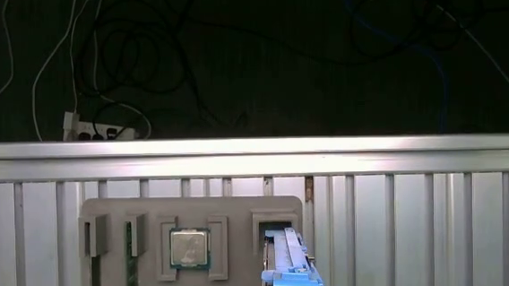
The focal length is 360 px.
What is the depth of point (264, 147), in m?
0.345
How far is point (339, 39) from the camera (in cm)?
119.5
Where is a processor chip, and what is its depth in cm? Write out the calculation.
Pixel: (188, 243)
Edge pixels: (170, 248), (208, 248)
Span in pixels = 208 − 170 = 38 px
Physical span ≈ 3.4 cm
Depth = focal length × physical span ÷ span in pixels = 360 × 3.4 ÷ 38 = 32.2 cm
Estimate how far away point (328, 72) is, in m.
1.195
